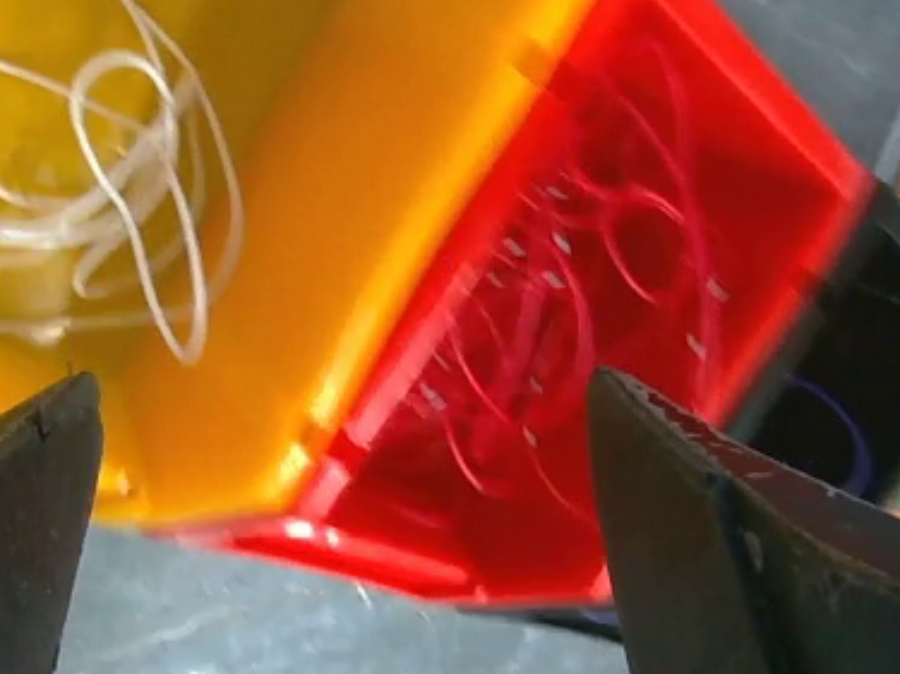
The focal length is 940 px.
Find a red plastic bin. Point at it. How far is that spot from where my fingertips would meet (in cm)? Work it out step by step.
Where the fingertips would meet: pixel (338, 394), depth ≈ 14.9 cm
Red plastic bin: pixel (656, 226), depth ≈ 25.2 cm
Ahead = object depth - fingertip depth = 25.2 - 14.9 = 10.3 cm
Right of the fingertips ≈ 8.3 cm
Down from the fingertips ≈ -3.1 cm
Distance = sqrt(ahead^2 + right^2 + down^2) = sqrt(10.3^2 + 8.3^2 + (-3.1)^2) = 13.6 cm
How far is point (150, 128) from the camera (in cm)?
21.9
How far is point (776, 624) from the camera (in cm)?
8.3
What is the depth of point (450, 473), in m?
0.295
